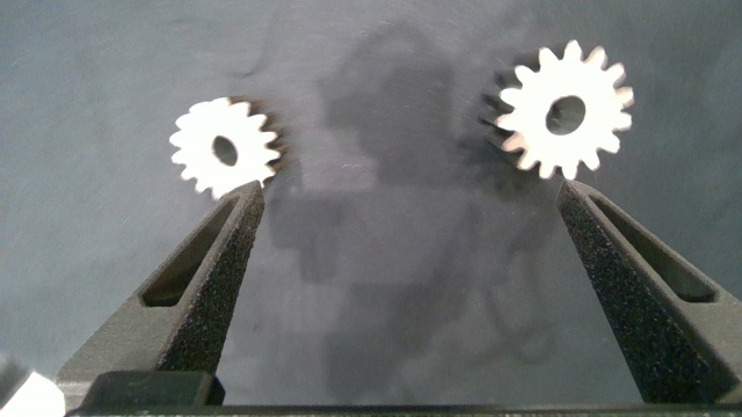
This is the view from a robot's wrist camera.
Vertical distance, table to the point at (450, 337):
0.0 cm
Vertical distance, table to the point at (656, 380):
10.9 cm
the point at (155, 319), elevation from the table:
11.6 cm
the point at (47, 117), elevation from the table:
0.0 cm
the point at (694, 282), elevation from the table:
10.0 cm
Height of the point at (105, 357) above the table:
12.5 cm
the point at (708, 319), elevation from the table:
11.2 cm
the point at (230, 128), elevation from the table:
2.4 cm
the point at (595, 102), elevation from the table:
2.5 cm
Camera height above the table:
17.5 cm
